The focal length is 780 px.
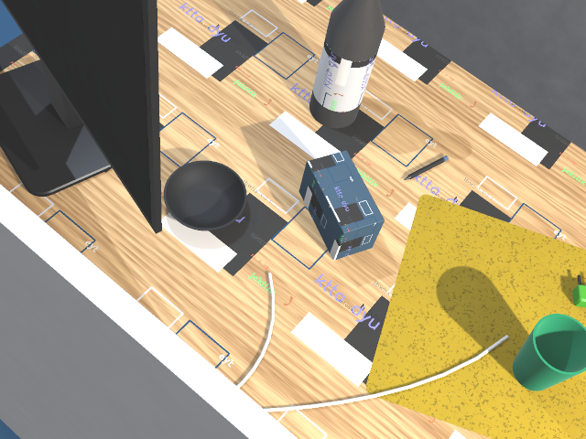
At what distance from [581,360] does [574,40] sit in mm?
671

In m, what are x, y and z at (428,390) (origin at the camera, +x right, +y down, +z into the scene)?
(0.174, 0.218, 0.989)

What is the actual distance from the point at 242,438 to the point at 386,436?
50.1 cm

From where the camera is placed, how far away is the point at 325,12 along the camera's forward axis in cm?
130.9

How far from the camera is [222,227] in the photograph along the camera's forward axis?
1036 millimetres

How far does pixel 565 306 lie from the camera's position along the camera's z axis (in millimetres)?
1078

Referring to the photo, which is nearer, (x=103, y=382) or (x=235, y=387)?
(x=235, y=387)

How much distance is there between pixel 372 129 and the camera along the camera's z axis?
3.916 ft

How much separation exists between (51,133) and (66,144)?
0.092ft

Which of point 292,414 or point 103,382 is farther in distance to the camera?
point 292,414

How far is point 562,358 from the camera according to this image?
0.999 metres

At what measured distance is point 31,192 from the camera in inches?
41.39

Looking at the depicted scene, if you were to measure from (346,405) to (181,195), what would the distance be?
1.193 ft

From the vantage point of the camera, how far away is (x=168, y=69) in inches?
47.26

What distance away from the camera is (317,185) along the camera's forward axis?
1.040 meters

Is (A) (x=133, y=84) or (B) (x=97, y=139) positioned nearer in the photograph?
(A) (x=133, y=84)

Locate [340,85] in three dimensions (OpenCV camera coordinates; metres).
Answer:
(0.067, -0.190, 1.101)
